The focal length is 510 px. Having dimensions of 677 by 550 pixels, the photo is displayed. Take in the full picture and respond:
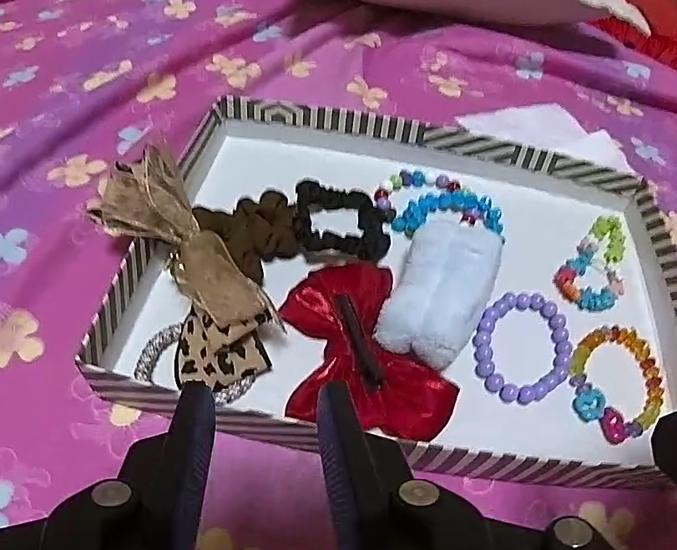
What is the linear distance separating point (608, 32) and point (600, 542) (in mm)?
771

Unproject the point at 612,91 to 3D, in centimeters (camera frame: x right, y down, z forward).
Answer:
(32.3, -20.6, 50.5)

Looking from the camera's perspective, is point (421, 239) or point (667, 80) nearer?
point (421, 239)

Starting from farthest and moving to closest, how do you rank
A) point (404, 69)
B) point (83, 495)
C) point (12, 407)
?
1. point (404, 69)
2. point (12, 407)
3. point (83, 495)

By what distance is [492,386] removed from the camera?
0.256m

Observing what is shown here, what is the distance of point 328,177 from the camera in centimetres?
35.3

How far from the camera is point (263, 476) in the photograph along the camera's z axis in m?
0.222

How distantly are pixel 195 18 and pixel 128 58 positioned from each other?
0.107 m

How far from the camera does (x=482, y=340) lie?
0.272 meters

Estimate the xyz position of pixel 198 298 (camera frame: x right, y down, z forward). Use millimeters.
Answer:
(-64, 11, 230)

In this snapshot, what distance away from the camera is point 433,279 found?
0.259 metres

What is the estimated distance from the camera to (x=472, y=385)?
26.1 centimetres

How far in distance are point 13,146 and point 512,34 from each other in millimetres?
553

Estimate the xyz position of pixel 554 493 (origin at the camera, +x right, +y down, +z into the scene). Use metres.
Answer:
(0.112, 0.109, 0.227)

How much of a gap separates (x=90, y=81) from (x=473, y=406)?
412mm

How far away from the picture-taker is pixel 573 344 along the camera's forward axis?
283 mm

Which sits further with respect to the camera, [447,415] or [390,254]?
[390,254]

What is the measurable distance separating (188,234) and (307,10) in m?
0.399

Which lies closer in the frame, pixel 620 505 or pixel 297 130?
pixel 620 505

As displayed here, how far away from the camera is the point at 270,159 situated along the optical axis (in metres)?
0.360

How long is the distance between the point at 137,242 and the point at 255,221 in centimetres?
6.9

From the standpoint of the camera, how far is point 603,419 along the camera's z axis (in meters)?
0.251

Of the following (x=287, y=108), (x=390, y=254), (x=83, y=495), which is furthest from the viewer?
(x=287, y=108)
